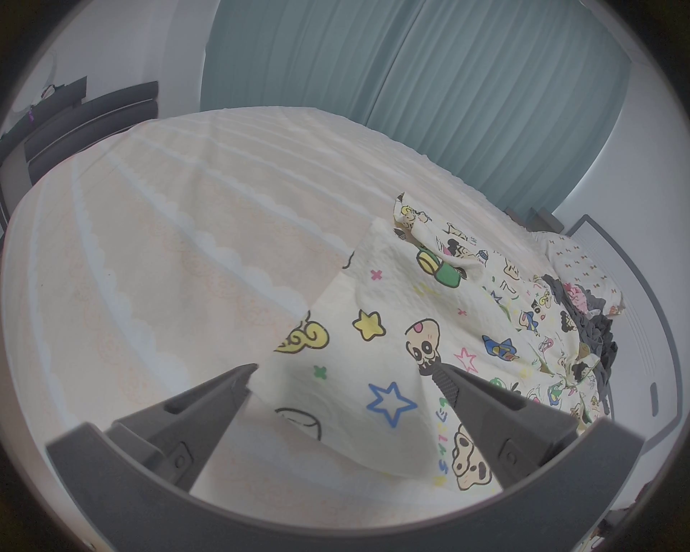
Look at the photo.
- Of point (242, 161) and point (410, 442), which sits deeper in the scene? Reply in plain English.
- Between point (410, 442) and point (242, 161), the one that lies farther from the camera is point (242, 161).
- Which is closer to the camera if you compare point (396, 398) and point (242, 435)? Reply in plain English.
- In the depth comparison of point (396, 398) and point (242, 435), the closer one is point (242, 435).
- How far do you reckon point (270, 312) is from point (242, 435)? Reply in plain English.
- The vector from point (270, 312) to point (242, 435) has a length of 7 centimetres.
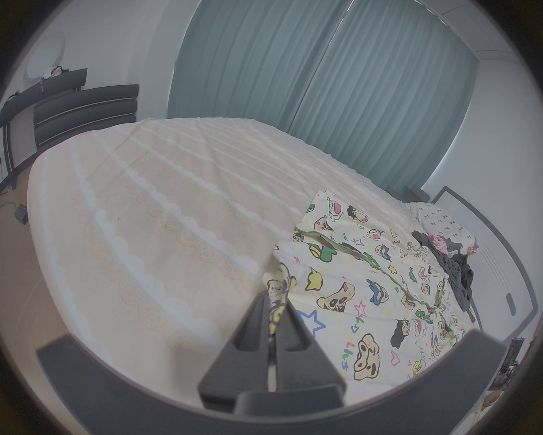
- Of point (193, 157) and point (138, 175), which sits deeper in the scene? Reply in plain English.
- Between point (138, 175) and point (193, 157), the one that lies farther from the camera is point (193, 157).
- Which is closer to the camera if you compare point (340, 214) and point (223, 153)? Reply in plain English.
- In the depth comparison of point (340, 214) and point (223, 153), the closer one is point (340, 214).
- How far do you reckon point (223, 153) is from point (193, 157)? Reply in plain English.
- The vector from point (223, 153) to point (193, 157) has a length of 9 centimetres.
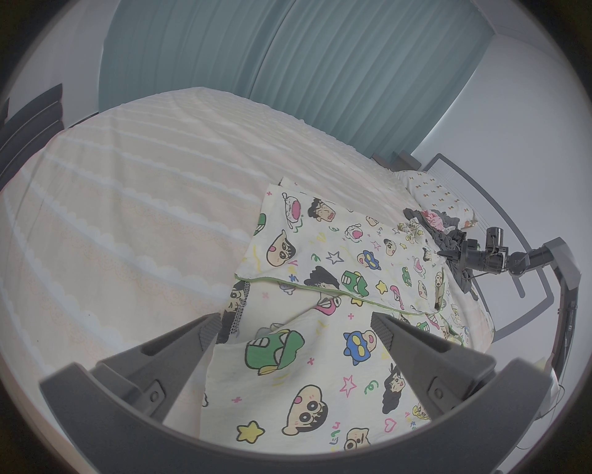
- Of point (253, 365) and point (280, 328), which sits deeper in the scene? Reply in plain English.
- Between point (280, 328) and point (253, 365), the one that lies farther from the camera is point (280, 328).
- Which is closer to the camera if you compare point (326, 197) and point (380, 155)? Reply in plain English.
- In the depth comparison of point (326, 197) and point (380, 155), the closer one is point (326, 197).
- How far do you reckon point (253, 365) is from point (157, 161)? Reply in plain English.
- The vector from point (253, 365) to point (157, 161) has a length of 33 centimetres.
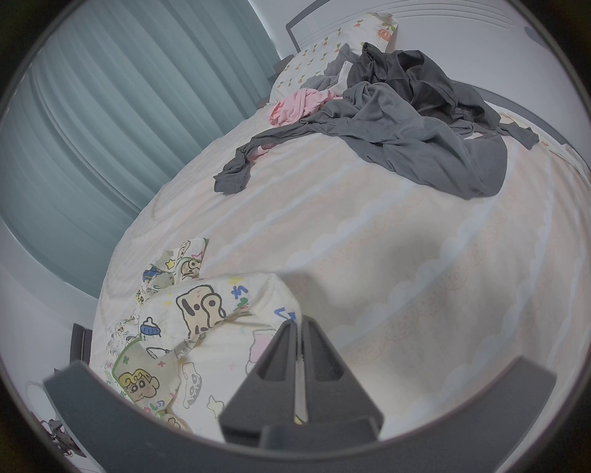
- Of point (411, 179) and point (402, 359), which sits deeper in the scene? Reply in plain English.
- Between point (402, 359) and point (411, 179), the one that lies farther from the camera is point (411, 179).
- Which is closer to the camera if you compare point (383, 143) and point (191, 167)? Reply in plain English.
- In the depth comparison of point (383, 143) and point (191, 167), the closer one is point (383, 143).
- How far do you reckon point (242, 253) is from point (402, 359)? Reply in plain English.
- The vector from point (242, 253) to point (402, 359) has a length of 19 centimetres.
